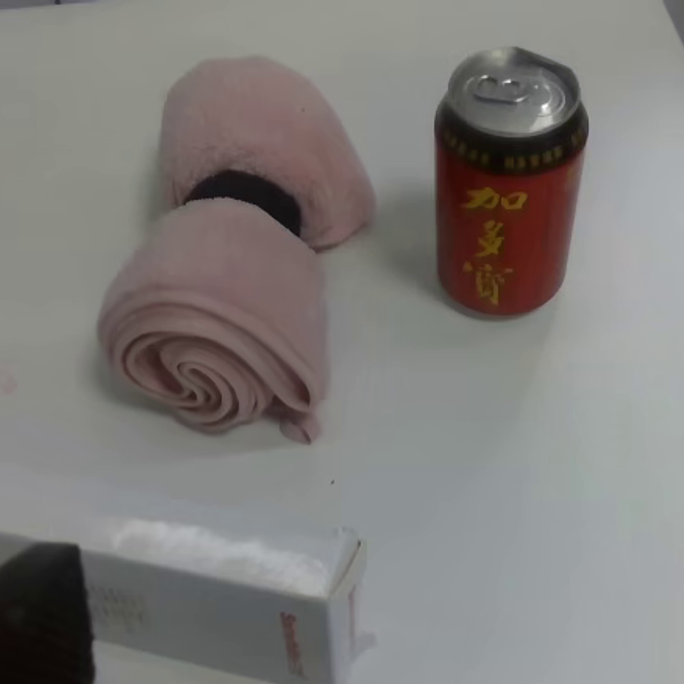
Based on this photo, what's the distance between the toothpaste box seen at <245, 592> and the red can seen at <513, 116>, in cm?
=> Straight-line distance, the toothpaste box seen at <245, 592> to the red can seen at <513, 116>: 20.9 centimetres.
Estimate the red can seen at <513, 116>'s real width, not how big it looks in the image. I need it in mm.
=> The span of the red can seen at <513, 116> from edge to edge is 59 millimetres.
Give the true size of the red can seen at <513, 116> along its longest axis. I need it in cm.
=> At its longest, the red can seen at <513, 116> measures roughly 11.9 centimetres.
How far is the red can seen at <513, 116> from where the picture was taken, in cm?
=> The red can seen at <513, 116> appears at a camera distance of 37.4 centimetres.
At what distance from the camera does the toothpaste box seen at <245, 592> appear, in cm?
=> The toothpaste box seen at <245, 592> lies at roughly 29.7 centimetres from the camera.
